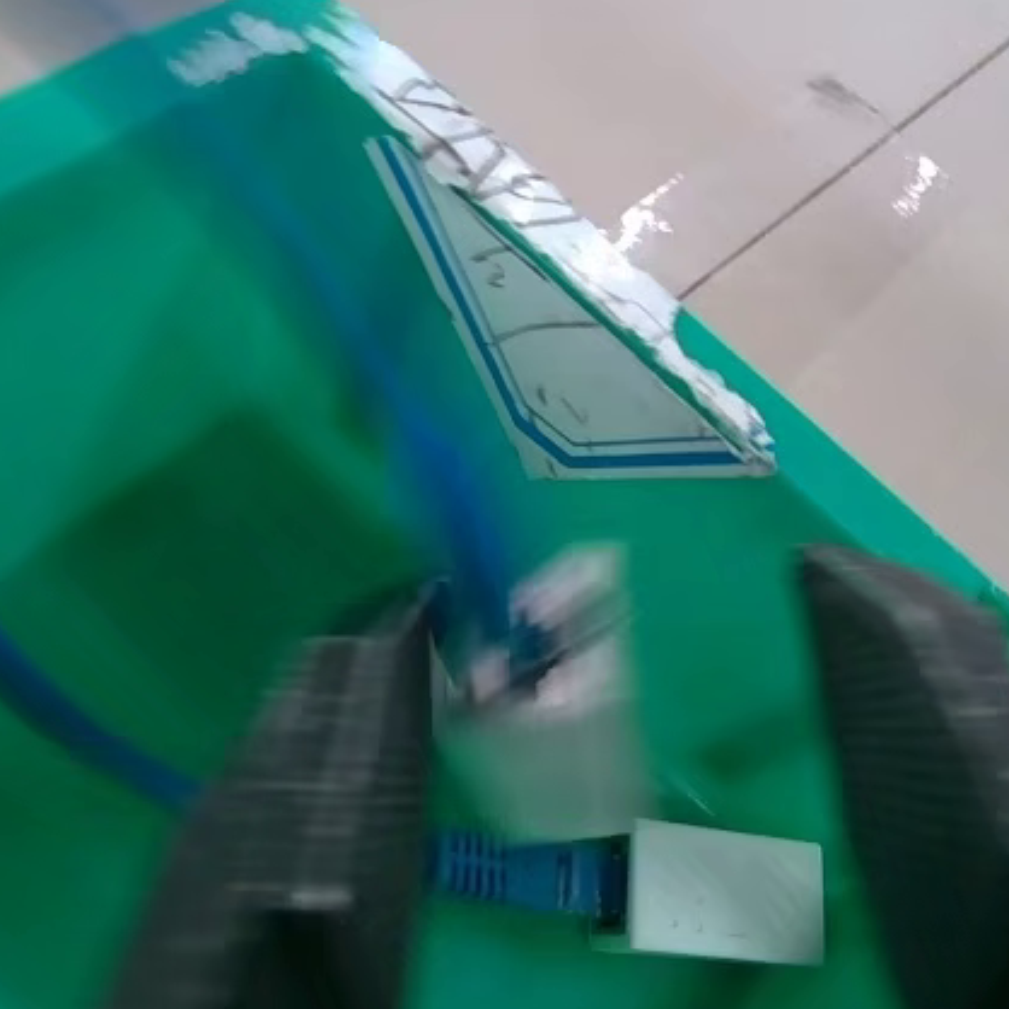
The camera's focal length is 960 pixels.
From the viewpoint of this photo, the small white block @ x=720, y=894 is 15.8 centimeters away.
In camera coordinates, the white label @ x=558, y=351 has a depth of 14.2 centimeters.
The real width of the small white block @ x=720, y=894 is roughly 2.0 centimeters.
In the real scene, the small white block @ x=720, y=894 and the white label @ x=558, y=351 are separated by 9.2 centimeters, point to point.
